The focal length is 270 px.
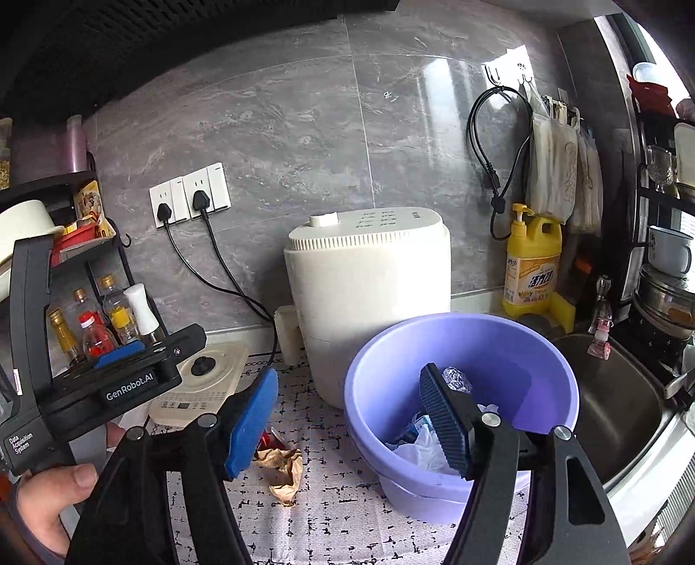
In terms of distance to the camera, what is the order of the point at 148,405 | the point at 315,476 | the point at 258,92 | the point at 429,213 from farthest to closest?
1. the point at 148,405
2. the point at 258,92
3. the point at 429,213
4. the point at 315,476

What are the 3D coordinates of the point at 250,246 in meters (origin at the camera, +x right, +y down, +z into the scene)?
(-0.182, -0.098, 0.478)

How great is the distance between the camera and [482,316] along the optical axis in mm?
258

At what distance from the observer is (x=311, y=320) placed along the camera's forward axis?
0.314 meters

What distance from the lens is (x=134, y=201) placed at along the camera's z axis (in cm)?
40.6

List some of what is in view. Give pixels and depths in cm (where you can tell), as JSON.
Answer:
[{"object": "yellow detergent bottle", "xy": [532, 261], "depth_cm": 44.0}, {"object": "steel sink", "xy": [617, 404]}, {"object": "purple plastic bin", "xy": [461, 374], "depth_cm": 27.0}]

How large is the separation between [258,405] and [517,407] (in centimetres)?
27.3

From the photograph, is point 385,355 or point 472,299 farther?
point 472,299

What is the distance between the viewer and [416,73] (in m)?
0.355

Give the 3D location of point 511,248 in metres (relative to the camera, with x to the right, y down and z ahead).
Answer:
(0.332, -0.100, 0.458)

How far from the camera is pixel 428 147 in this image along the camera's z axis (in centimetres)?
42.1

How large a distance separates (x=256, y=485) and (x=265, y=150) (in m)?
0.521

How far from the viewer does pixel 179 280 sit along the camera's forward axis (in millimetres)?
491

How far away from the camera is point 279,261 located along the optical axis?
49.6 cm

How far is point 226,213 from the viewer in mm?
447

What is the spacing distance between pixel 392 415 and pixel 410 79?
549mm

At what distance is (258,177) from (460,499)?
0.510m

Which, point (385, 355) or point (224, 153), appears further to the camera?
point (224, 153)
